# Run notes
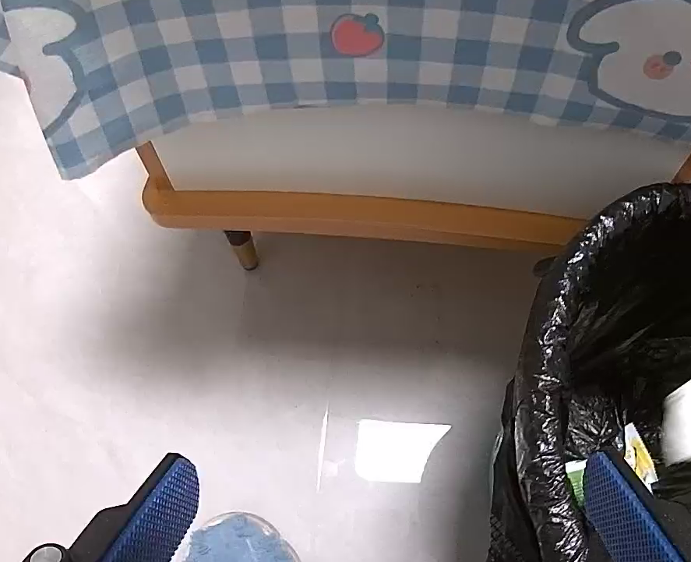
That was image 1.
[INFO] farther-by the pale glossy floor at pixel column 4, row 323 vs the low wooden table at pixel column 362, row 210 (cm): 16.8
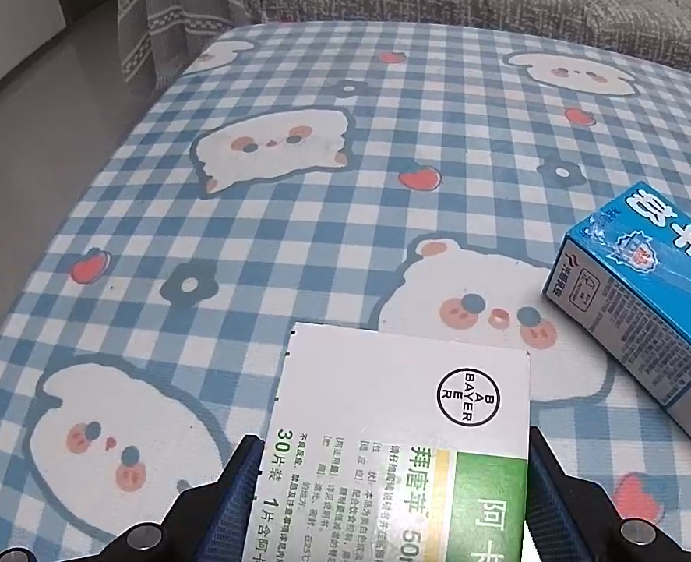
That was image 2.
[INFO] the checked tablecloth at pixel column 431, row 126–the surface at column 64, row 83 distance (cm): 213.6
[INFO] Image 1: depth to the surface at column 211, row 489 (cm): 41.5
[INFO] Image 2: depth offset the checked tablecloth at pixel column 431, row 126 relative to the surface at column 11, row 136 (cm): -122.1
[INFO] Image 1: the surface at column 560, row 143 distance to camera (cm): 26.8
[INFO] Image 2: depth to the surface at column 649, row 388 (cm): 16.4
